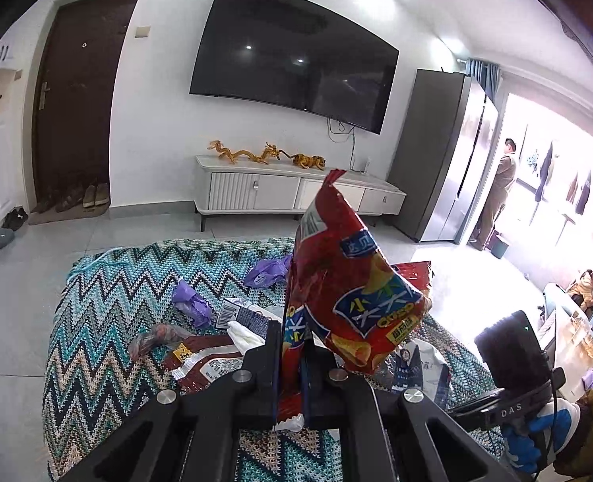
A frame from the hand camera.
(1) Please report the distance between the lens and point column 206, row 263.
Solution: 38.1 cm or so.
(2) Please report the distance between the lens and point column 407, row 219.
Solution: 214.1 cm or so.
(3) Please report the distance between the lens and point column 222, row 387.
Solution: 6.7 cm or so.
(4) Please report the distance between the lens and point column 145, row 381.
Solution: 18.3 cm or so.
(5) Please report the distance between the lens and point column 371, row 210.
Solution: 199.6 cm or so.
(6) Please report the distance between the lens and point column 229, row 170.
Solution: 127.5 cm or so.
